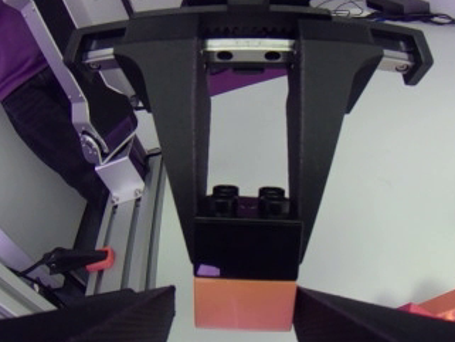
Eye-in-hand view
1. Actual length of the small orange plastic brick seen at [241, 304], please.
3.1 cm.
